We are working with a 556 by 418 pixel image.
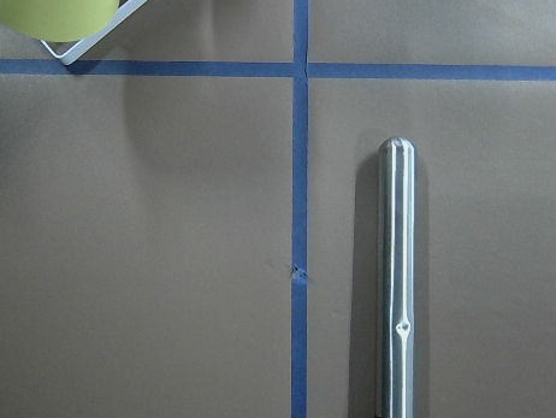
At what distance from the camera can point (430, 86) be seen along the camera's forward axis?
0.38 m

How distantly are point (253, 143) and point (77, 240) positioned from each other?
12.9cm

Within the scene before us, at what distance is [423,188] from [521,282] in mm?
88

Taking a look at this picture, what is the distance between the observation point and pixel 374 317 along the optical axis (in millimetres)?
362

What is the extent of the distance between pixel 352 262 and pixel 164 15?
20.4 centimetres

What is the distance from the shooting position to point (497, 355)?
1.199 ft

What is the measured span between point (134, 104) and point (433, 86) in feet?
0.65

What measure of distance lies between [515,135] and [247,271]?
198mm

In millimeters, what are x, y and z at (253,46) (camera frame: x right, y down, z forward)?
(-16, -107, 371)

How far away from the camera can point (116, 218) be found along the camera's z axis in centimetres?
35.7

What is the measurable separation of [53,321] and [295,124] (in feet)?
0.66

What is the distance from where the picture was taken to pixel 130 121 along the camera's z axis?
14.25 inches

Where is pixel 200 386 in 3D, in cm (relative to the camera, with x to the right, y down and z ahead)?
(-4.9, 11.2, 35.2)

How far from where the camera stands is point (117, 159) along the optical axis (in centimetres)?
35.9

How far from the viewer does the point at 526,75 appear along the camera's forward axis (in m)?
0.38

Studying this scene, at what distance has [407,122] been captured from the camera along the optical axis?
373 millimetres

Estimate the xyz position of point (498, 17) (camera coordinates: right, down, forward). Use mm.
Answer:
(147, -128, 382)

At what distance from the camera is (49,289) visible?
35.0 cm
